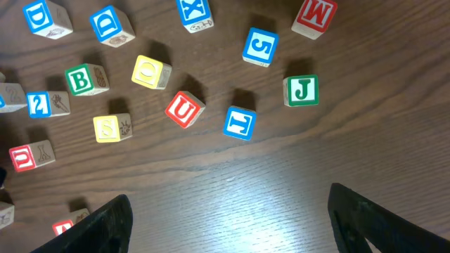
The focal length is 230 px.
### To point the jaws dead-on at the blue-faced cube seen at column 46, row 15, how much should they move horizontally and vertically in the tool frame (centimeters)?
Shift 19.8 centimeters to the left and 7.9 centimeters up.

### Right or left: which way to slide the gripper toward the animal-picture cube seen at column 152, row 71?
Left for the animal-picture cube seen at column 152, row 71.

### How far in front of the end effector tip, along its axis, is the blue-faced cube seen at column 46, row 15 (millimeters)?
206 millimeters forward.

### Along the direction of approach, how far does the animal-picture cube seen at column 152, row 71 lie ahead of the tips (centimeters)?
17.5 centimeters ahead.

